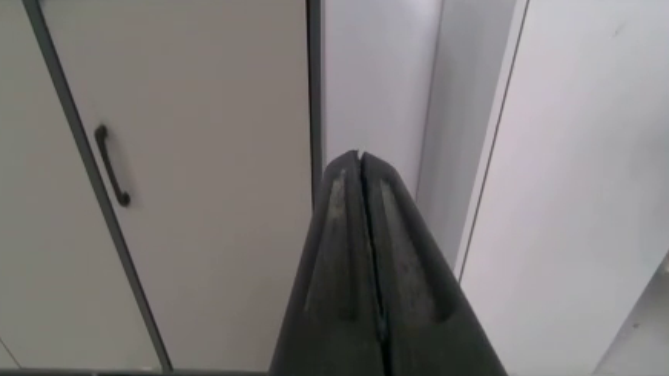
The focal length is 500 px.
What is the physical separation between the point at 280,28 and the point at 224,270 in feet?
1.040

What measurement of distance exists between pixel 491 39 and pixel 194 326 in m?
0.525

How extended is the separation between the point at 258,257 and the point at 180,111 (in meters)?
0.208

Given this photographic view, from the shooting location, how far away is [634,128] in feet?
1.638

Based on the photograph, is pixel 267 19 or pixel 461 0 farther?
pixel 461 0

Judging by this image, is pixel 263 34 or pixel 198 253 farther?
pixel 198 253

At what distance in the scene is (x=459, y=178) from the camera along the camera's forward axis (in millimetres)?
611

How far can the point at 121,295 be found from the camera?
25.66 inches

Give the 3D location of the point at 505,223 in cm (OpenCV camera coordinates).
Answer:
(19.5, 4.1, 58.0)

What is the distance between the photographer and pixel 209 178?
0.539m

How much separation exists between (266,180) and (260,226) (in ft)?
0.220

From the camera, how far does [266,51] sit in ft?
1.500

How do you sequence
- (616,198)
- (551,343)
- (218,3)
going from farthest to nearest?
1. (551,343)
2. (616,198)
3. (218,3)

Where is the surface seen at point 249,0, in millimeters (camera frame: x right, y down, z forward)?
(-74, -161, 430)

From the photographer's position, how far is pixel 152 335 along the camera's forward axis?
70.2 cm

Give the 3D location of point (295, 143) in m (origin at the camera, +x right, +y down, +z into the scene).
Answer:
(-0.041, -0.045, 0.514)

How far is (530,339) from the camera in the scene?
714 millimetres

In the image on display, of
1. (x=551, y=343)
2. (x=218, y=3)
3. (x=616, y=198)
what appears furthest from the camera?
(x=551, y=343)

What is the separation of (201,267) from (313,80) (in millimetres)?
287

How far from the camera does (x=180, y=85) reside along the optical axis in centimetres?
47.5

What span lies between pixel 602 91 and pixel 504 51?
0.102 metres

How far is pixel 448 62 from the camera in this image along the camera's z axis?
657mm
